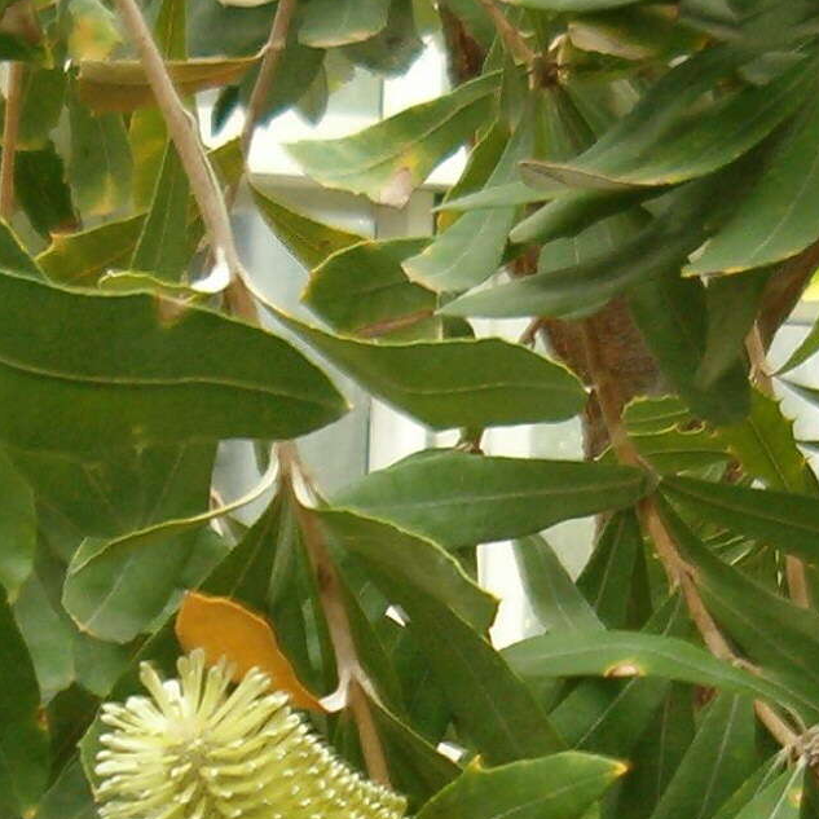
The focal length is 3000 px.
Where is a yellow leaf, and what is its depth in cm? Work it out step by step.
Position in the image: (240, 643)
Edges: (181, 603), (322, 710)
Apparent size = sqrt((322 - 181)^2 + (710 - 603)^2) = 177 px
Real size ≈ 4.6 cm
Depth = focal length * real size / apparent size = 3000 * 4.6 / 177 = 78.0 cm
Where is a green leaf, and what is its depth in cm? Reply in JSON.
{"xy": [44, 340], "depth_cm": 71.8}
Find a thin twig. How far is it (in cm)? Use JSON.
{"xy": [241, 307], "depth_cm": 82.7}
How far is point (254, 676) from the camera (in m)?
0.76
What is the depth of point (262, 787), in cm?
74.0
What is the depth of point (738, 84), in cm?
99.3
